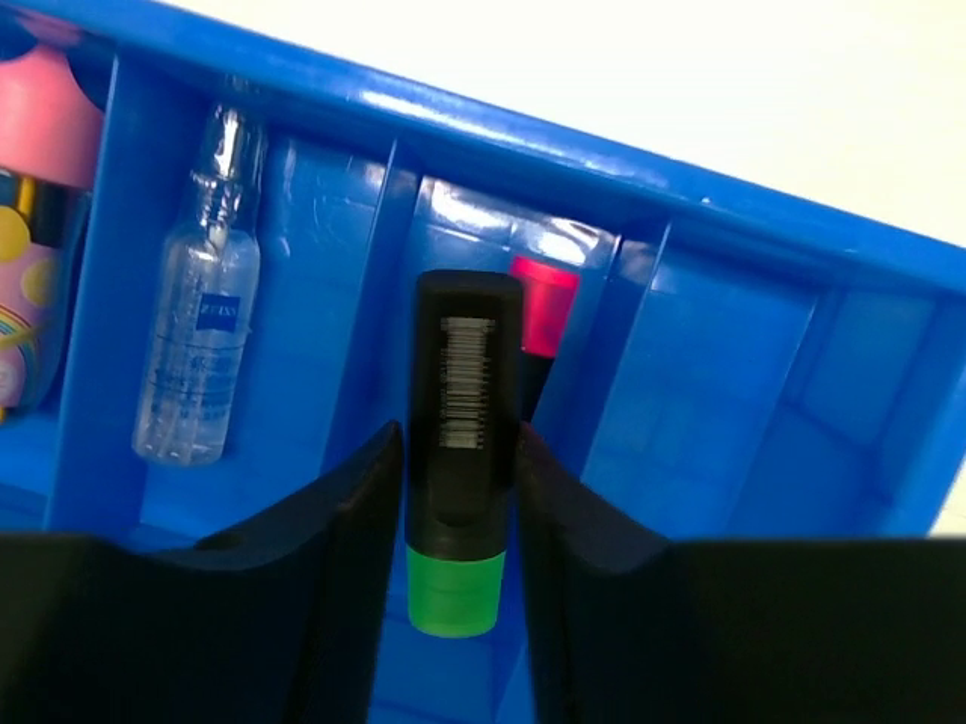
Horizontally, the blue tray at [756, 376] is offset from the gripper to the right.
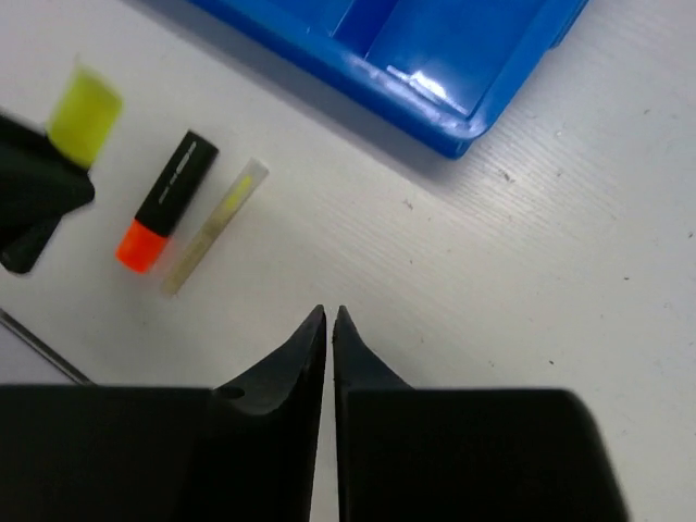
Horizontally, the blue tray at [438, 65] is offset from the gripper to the right.
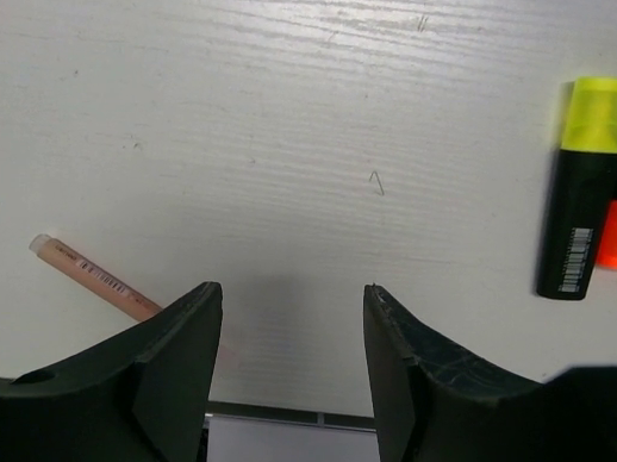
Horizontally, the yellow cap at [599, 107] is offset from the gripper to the right.
